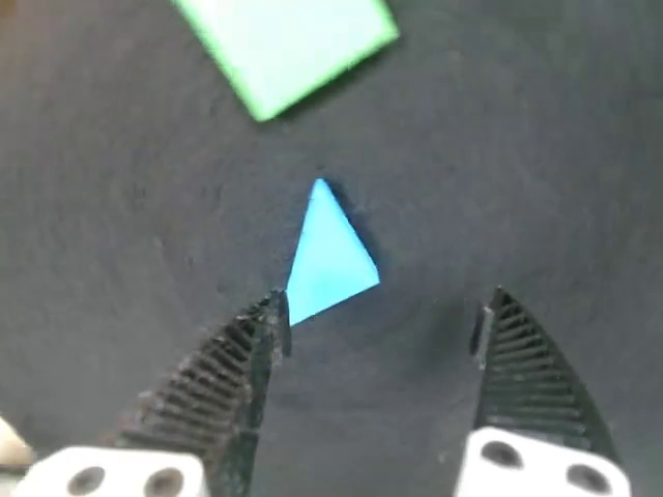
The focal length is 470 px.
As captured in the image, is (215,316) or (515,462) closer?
(515,462)

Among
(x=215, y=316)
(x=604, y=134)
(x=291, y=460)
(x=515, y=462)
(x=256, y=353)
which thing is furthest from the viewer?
(x=291, y=460)

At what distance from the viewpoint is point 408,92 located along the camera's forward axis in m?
0.119

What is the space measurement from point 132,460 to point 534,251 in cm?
11.7

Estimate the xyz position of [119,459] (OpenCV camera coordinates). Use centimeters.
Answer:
(-3.3, 3.4, 7.5)

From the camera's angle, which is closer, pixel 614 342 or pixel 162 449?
pixel 162 449

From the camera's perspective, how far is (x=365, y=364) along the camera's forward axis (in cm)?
15.5

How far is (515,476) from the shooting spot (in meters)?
0.070

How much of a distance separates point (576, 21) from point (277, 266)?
0.325ft

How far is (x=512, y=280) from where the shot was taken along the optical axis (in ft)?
0.470

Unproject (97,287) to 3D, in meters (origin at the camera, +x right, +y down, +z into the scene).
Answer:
(-0.068, 0.014, 0.140)

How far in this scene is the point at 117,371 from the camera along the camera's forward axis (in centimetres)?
15.4

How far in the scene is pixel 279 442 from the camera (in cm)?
17.0

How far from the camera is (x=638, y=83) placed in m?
0.119

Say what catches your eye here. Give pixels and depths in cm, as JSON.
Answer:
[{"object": "green square", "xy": [285, 48], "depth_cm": 10.8}, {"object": "small light-blue triangle", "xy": [325, 254], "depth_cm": 13.0}]

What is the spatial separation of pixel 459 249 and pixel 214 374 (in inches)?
3.10

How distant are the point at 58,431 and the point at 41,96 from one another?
0.378 feet

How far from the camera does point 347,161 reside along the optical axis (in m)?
0.126
